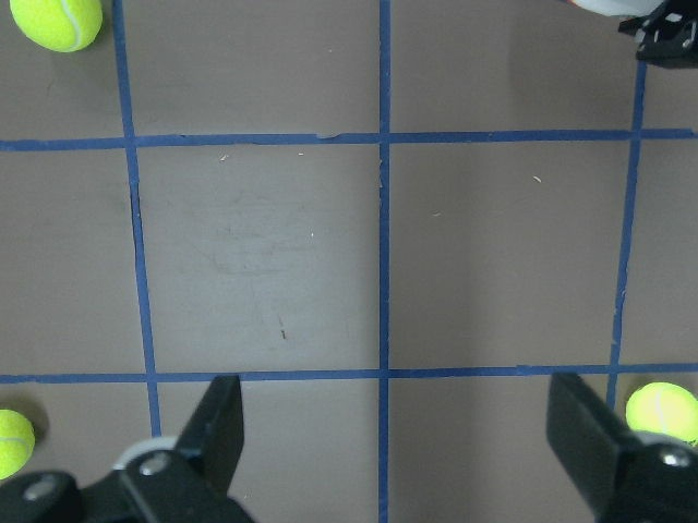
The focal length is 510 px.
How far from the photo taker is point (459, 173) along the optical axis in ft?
1.604

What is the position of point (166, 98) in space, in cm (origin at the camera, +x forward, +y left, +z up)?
(47.1, 17.7, 14.9)

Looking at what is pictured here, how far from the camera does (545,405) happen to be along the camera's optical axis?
0.552 m

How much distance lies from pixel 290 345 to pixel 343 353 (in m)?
0.054

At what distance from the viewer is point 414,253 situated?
50.3 centimetres

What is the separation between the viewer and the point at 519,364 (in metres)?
0.528

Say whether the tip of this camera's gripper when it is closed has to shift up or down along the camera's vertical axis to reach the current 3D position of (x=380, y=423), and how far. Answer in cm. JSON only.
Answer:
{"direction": "down", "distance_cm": 13.4}

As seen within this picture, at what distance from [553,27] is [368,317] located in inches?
12.72

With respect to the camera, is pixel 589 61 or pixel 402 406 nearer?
pixel 589 61

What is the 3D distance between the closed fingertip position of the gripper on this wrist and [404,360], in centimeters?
37.3

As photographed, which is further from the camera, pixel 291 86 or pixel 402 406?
pixel 402 406

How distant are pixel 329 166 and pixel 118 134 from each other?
20.0cm

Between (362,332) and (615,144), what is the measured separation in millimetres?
306

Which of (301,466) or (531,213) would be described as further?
(301,466)

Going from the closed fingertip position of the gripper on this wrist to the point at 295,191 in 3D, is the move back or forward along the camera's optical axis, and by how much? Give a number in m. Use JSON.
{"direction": "forward", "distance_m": 0.330}

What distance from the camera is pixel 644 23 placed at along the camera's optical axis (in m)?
0.327

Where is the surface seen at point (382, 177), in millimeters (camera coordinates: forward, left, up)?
(488, -23, 79)

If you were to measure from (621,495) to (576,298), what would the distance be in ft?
1.528

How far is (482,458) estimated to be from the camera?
1.798 feet

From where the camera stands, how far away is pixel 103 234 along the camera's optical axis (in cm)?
49.5

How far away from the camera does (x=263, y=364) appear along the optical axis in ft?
1.717

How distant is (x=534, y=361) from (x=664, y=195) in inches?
8.14

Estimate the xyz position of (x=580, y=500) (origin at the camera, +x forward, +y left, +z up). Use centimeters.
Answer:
(56.0, -24.5, -26.6)

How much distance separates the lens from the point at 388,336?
1.705 feet

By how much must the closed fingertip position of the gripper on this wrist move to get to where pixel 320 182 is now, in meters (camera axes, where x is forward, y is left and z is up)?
(0.329, 0.048, 0.113)
